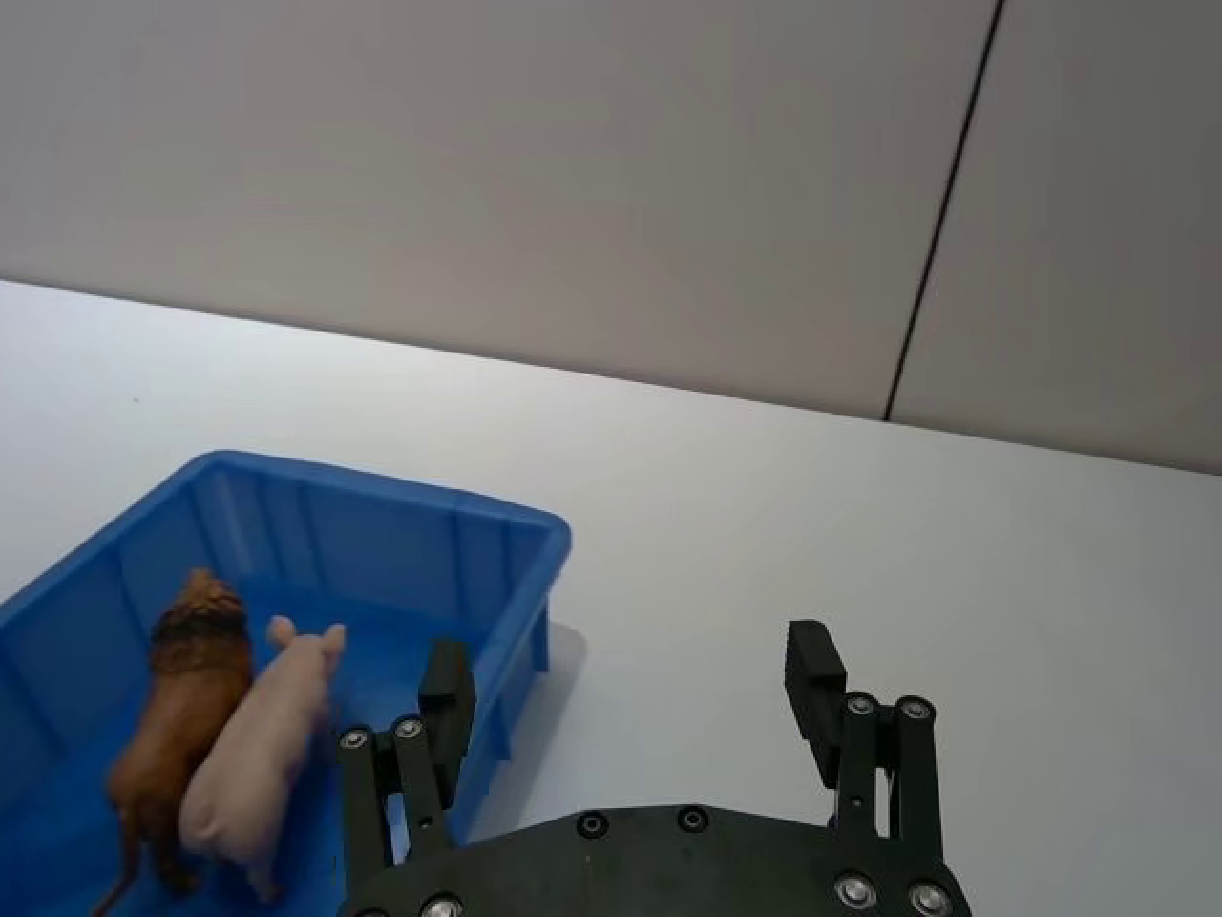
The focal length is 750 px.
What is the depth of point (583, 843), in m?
0.109
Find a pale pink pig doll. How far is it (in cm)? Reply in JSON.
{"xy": [231, 816], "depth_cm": 22.4}
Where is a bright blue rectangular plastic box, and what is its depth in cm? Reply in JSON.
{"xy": [405, 562], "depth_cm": 33.7}
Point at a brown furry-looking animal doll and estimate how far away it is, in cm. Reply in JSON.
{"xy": [201, 663], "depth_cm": 26.0}
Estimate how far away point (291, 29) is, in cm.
49.0
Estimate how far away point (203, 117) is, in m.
0.536
